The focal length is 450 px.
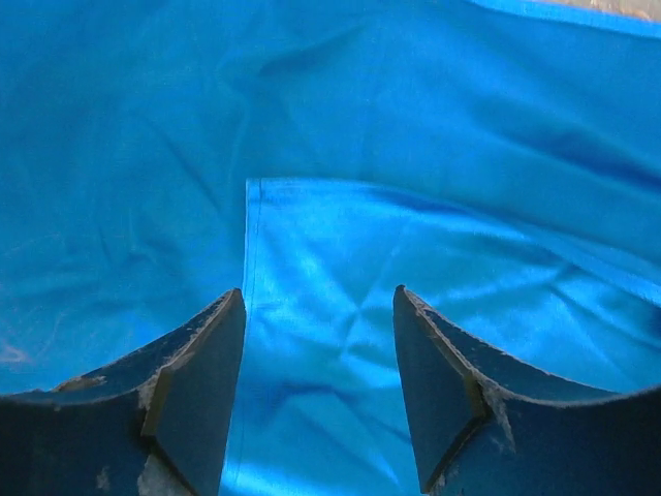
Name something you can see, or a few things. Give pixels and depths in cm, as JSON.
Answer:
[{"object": "cloth", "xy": [466, 134], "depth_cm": 23.2}]

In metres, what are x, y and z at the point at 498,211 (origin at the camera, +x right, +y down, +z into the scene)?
(0.087, -0.019, 0.233)

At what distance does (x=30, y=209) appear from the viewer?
22.3cm

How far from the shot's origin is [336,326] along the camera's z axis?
229mm

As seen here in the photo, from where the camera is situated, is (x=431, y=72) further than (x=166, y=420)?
Yes

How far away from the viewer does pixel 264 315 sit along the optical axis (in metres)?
0.23

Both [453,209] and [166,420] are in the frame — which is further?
[453,209]

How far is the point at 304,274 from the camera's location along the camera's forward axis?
228 mm

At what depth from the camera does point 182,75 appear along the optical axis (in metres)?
0.23

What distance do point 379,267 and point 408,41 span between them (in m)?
0.12

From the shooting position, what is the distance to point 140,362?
86 mm

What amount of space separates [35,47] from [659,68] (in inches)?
12.71

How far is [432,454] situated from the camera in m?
0.10

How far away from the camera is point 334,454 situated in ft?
0.75

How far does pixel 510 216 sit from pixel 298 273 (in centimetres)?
11.4

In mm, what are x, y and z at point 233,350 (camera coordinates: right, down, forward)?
(-28, 30, 128)

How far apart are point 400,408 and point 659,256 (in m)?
0.16
